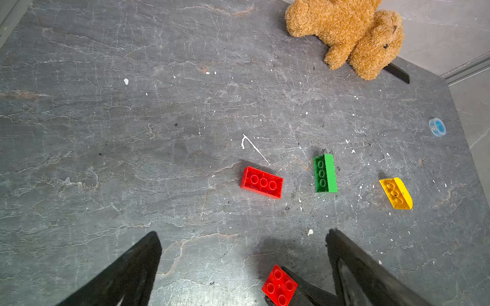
the lego seen at x=259, y=182 forward separation from fingertips along the gripper's pointing direction:
0.152 meters
measured fingertip distance to the green brick:
0.258 meters
fingertip-to-lego seen at x=259, y=182 lateral offset:
0.024 meters right
